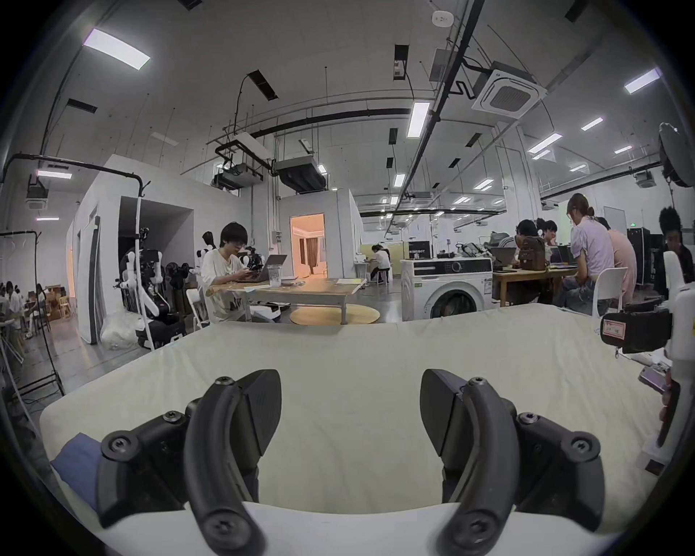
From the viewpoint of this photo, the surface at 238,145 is 139.9 in away.
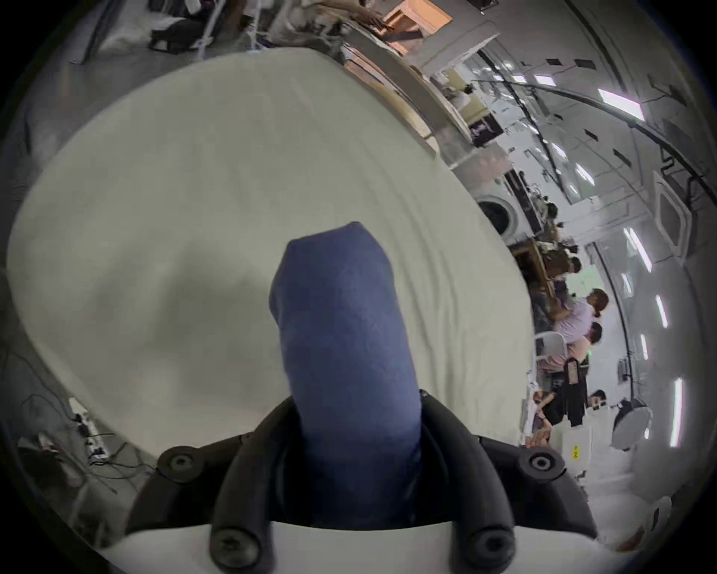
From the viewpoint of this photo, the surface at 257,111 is 10.0 in away.
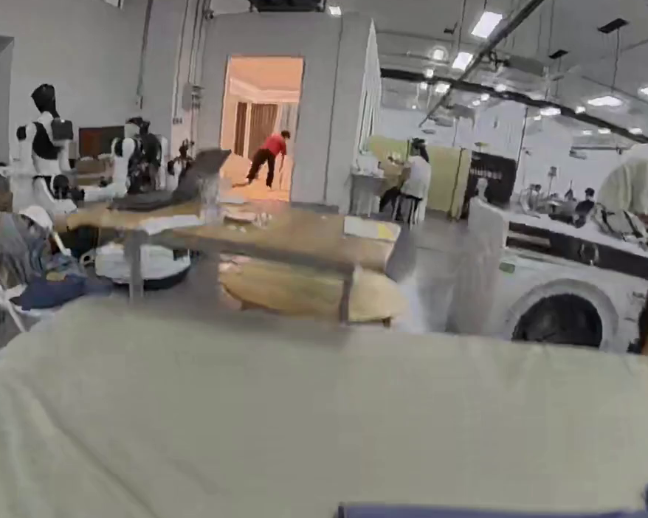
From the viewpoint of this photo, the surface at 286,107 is 246.2 in away.
